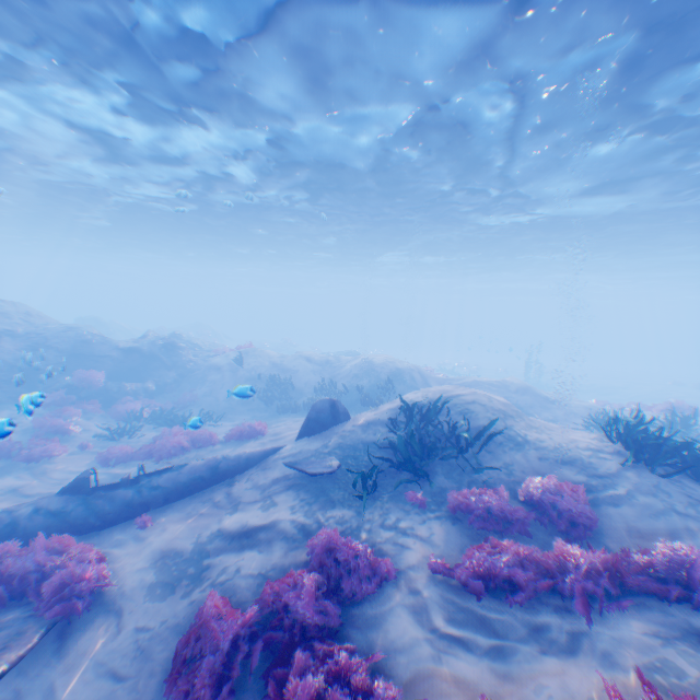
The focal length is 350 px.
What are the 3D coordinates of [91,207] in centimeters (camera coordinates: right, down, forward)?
(-1912, -1055, 2588)

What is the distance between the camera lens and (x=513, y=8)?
8.18 metres

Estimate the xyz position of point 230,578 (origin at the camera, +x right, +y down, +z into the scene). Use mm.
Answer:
(-2077, 3955, 6070)

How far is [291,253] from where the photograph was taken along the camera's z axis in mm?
40000

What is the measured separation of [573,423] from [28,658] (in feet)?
60.0

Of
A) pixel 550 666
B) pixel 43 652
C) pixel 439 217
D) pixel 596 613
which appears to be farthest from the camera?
pixel 439 217

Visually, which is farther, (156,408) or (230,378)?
(230,378)

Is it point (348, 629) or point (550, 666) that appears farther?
point (348, 629)

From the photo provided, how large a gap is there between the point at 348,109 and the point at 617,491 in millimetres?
13704

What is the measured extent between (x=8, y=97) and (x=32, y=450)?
500 inches

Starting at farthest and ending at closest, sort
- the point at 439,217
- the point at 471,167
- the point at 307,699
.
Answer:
the point at 439,217, the point at 471,167, the point at 307,699

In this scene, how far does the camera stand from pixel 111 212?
27078 mm

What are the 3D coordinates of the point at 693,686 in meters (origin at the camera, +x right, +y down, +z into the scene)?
(3.67, 3.59, 3.73)

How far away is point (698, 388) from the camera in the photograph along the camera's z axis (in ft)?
117

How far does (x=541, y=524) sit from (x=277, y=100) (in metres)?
14.5

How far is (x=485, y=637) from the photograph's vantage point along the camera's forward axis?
4.52m

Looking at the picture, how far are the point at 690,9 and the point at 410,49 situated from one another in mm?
6335

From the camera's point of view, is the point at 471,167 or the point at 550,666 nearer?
the point at 550,666

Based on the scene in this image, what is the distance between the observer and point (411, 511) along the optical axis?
688cm

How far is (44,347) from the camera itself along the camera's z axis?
59.0ft

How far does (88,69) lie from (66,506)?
12899 mm

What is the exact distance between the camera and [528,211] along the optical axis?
22.1m

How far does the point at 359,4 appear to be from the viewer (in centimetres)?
830
